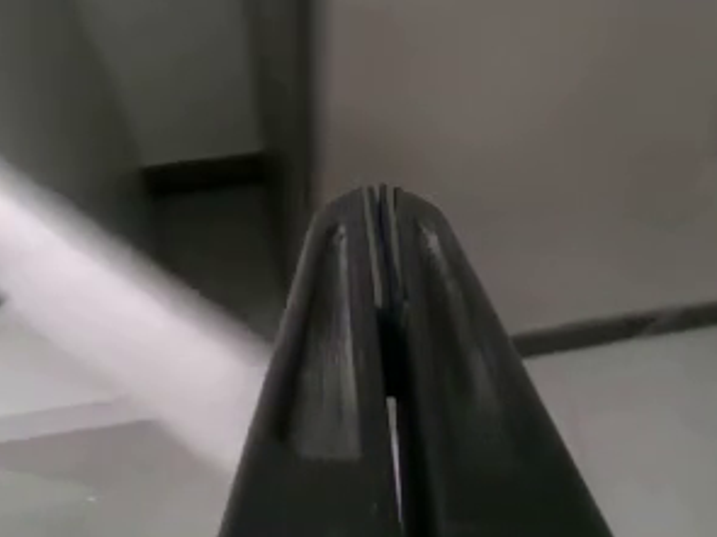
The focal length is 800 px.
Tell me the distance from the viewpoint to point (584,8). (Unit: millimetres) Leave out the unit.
322
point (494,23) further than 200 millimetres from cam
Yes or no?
Yes
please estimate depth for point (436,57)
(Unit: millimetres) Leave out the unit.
334
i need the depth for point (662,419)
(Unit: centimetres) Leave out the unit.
99.3
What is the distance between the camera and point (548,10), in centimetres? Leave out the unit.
31.8
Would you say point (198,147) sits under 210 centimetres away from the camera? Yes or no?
Yes
